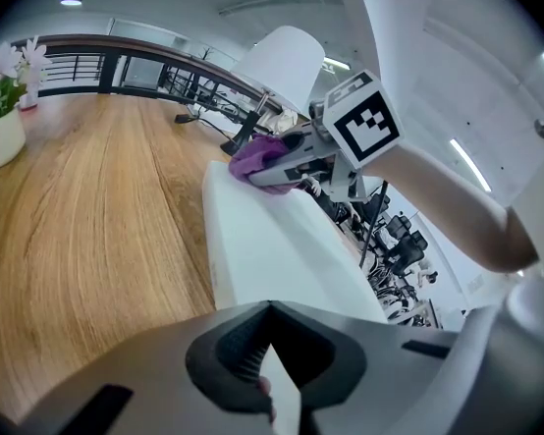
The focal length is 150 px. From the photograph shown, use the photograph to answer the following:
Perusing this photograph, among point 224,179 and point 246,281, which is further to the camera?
point 224,179

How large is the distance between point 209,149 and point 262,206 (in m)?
0.287

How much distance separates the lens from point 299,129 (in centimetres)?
20.3

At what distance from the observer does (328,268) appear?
17.6 cm

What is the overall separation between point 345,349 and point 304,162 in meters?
0.169

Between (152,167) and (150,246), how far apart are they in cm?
16.0

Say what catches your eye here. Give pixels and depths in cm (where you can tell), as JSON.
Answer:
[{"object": "cloth", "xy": [260, 157], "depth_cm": 18.3}, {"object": "board", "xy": [284, 407]}]

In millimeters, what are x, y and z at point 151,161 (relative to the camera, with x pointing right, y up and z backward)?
(-216, 105, -217)

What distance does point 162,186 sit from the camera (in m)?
0.197

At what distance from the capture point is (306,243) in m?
0.191

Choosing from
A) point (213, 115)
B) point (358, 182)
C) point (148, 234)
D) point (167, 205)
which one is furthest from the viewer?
point (213, 115)

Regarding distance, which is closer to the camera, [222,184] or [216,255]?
[216,255]

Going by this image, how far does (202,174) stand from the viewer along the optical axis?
10.81 inches

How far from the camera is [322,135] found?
0.497ft

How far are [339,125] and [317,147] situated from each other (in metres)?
0.041

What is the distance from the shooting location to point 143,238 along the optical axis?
0.134 m

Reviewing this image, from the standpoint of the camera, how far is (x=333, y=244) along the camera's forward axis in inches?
9.13

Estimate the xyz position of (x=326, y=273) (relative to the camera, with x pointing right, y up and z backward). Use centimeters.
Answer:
(6.7, -6.8, -16.7)
